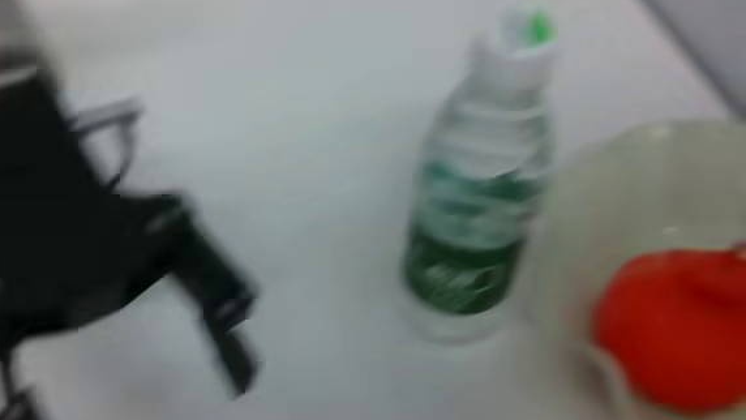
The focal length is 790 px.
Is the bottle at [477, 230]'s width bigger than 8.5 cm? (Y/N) N
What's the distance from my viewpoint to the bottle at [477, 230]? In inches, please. Looks like 13.9 in.
